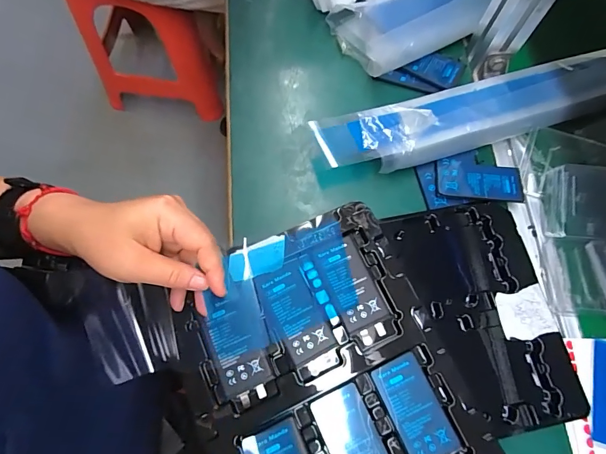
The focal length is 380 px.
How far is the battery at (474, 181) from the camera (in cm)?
40.3
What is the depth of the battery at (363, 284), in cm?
35.1
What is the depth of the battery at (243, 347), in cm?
33.0
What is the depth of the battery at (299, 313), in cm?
34.1
